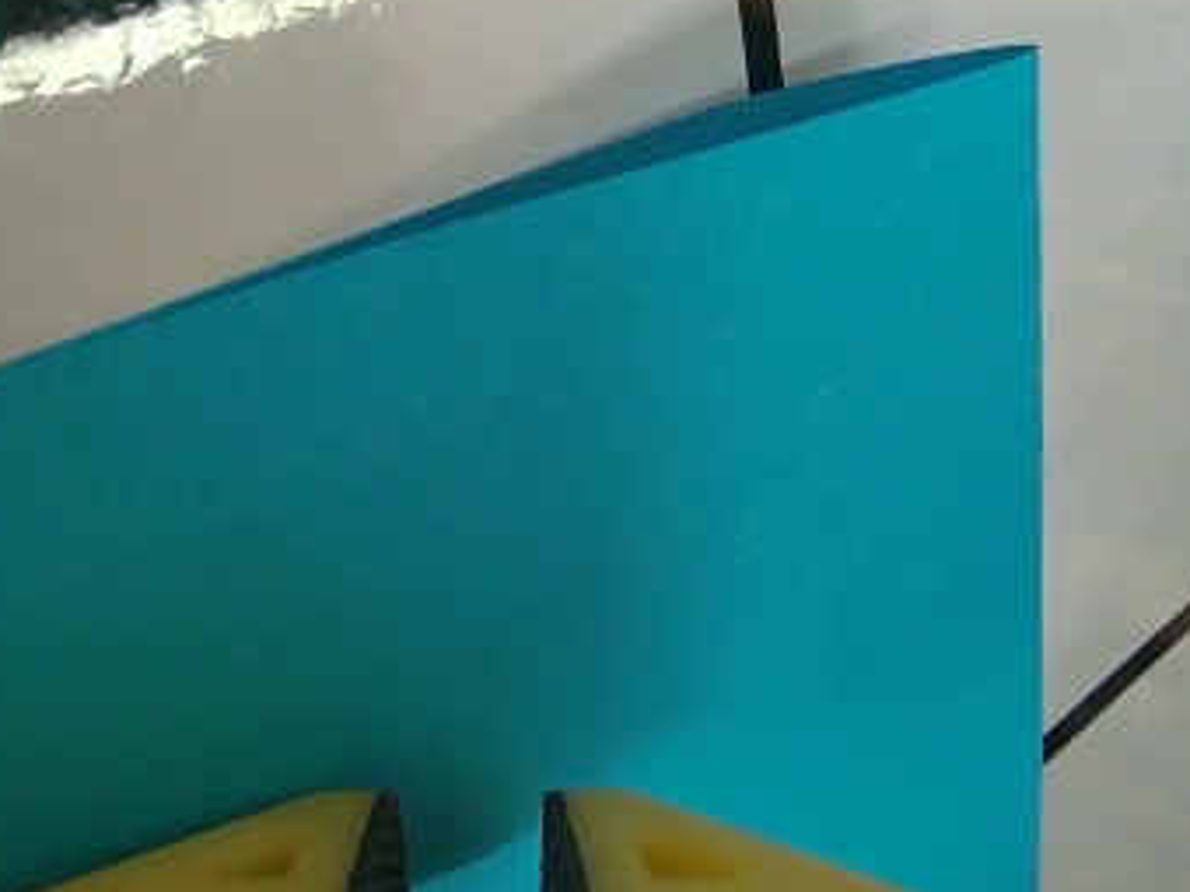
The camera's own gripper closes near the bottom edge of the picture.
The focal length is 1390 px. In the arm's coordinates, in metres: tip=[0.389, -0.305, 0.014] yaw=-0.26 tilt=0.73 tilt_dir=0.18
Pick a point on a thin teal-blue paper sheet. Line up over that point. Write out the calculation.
Thin teal-blue paper sheet: at (614, 470)
Where the gripper would land: (453, 841)
Error right in the image: about 0.012 m
Error up in the image: about 0.025 m
Image right, in the arm's axes = (cos(yaw), sin(yaw)) = (cos(-0.26), sin(-0.26)) = (0.966, -0.257)
Image up, in the arm's axes = (-sin(yaw), cos(yaw)) = (0.257, 0.966)
Move = error right * image right + error up * image up = 0.012 * (0.966, -0.257) + 0.025 * (0.257, 0.966) = (0.018, 0.021) m
New position = tip + move = (0.389, -0.305) + (0.018, 0.021) = (0.407, -0.284) m
Length of the move = sqrt(0.018^2 + 0.021^2) = 0.028 m
Already lined up (within 0.02 m)? 0.028 >= 0.02, so no
